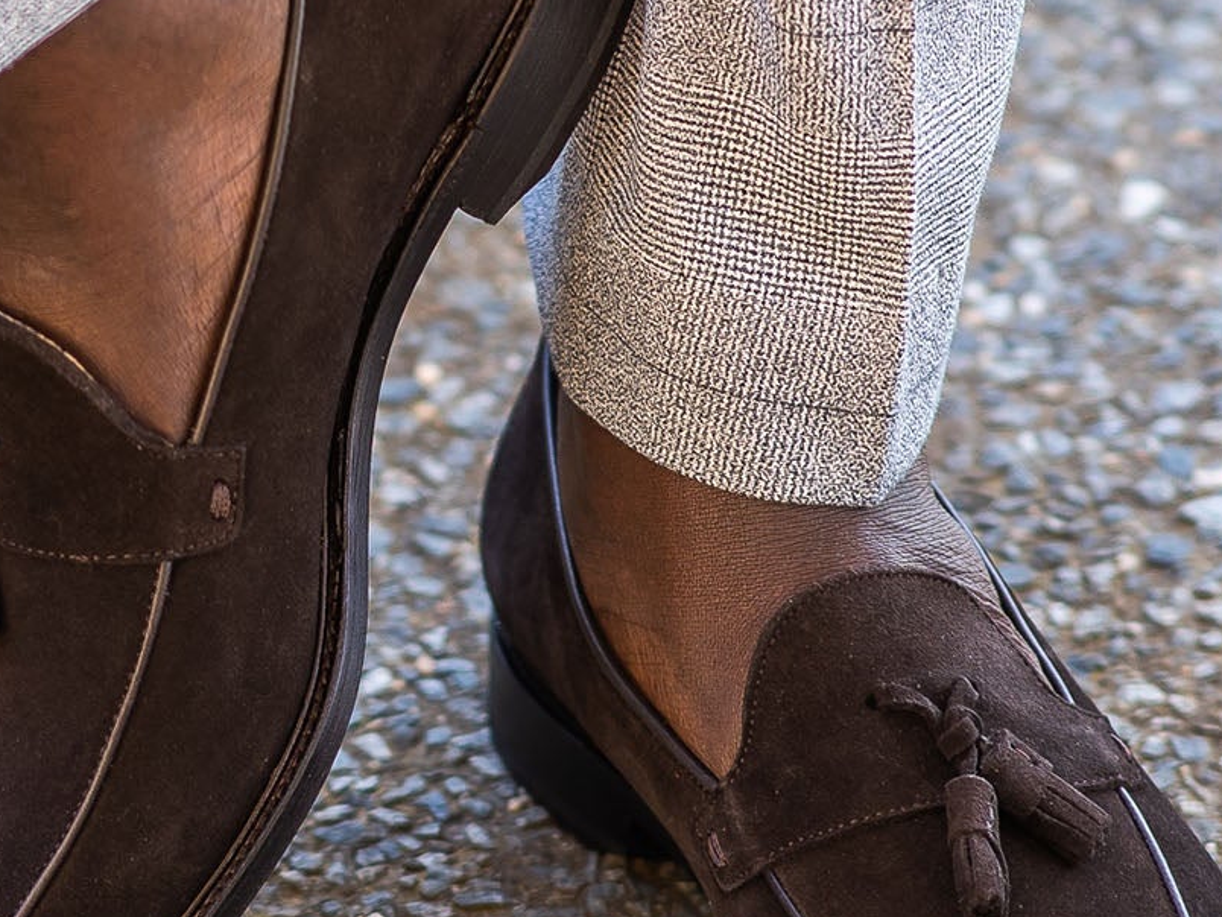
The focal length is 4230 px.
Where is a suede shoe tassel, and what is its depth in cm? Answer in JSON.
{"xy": [991, 797], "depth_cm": 72.9}
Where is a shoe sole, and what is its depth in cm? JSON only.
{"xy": [474, 184], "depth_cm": 75.8}
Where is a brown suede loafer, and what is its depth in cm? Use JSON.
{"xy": [234, 534], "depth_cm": 73.5}
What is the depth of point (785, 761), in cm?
75.1
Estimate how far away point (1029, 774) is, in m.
0.735
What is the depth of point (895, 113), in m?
0.730
